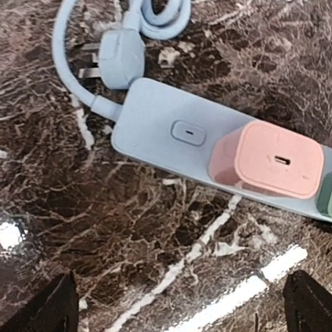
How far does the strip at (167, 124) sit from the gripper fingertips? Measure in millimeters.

Something like 88 mm.

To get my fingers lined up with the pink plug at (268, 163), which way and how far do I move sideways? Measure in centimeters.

Maybe 3.4 cm right.

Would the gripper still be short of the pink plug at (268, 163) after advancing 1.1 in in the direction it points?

Yes.

